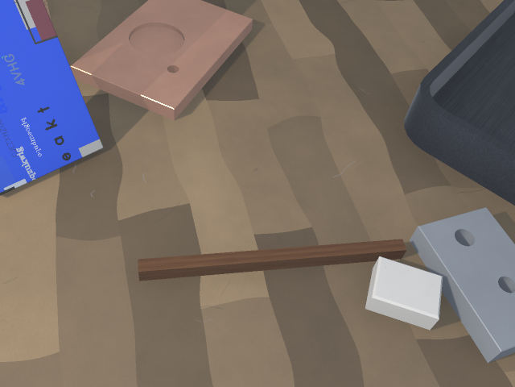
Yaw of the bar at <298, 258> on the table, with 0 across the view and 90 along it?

9°

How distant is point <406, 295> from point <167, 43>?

27.7 cm

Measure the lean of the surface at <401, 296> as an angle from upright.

90°

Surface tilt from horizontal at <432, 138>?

90°

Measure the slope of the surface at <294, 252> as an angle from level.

0°

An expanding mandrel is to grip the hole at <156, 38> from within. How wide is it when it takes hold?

4.5 cm

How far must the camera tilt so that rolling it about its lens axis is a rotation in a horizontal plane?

39°

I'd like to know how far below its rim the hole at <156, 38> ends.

0.4 cm

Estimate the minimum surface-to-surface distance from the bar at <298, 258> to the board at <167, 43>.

12.4 cm

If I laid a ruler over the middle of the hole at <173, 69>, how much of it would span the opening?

0.9 cm

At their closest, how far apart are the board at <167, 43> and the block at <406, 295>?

17.9 cm

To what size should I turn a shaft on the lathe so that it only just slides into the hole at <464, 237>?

1.3 cm

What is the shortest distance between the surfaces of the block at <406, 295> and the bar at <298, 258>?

0.5 cm

